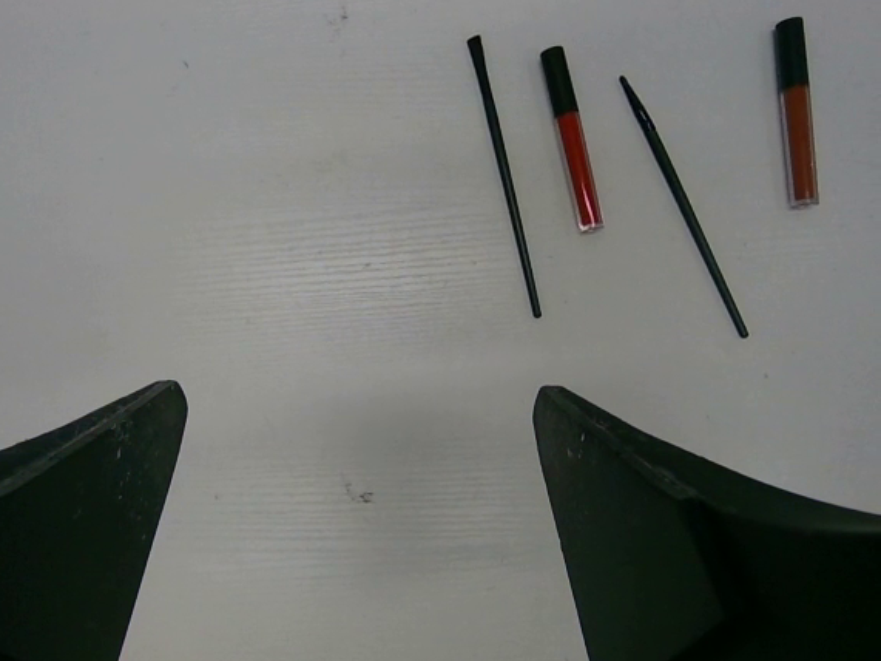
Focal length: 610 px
Which side of the image centre has room free of the black cap @ (790, 31), right or left?
(A) right
(B) left
B
In the camera view, which side of the black stick @ (642, 116), right or left, faces toward the gripper?
(A) right
(B) left
B
To turn away from the black stick @ (642, 116), should the wrist camera pan right or left?
(A) left
(B) right
A
